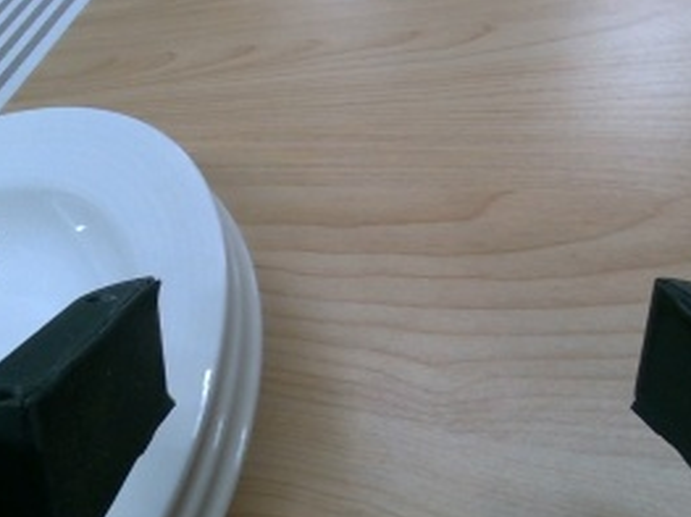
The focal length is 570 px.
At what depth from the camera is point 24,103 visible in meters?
0.324

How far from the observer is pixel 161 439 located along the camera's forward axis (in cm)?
11.7

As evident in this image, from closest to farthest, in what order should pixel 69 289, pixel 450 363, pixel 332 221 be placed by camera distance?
pixel 450 363, pixel 69 289, pixel 332 221

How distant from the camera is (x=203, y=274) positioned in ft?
0.465

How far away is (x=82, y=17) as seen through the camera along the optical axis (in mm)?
372

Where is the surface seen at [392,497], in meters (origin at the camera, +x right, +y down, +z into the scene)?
(0.012, 0.063, 0.148)

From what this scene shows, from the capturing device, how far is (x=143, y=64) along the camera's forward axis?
31.3 centimetres

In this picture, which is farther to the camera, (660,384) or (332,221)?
(332,221)

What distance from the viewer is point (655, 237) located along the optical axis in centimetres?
17.2

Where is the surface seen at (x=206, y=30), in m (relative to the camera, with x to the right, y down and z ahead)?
(-0.076, -0.125, 0.316)

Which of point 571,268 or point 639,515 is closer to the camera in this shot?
point 639,515

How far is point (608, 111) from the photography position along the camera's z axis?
0.677 ft

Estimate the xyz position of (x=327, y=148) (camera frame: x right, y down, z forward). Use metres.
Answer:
(-0.007, -0.045, 0.233)

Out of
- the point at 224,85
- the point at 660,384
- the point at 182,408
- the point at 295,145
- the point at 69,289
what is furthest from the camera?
the point at 224,85

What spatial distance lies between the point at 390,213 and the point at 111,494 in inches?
5.74

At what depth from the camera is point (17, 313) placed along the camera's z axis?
0.626 feet

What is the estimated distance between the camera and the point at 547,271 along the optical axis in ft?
0.575

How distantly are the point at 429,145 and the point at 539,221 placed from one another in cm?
5.5

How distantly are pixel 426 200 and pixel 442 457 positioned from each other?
9.1cm

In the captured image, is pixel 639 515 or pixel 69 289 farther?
pixel 69 289

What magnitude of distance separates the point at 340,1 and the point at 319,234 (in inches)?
5.98

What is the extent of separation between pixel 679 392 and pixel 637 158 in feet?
0.434

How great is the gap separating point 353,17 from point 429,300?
6.69 inches
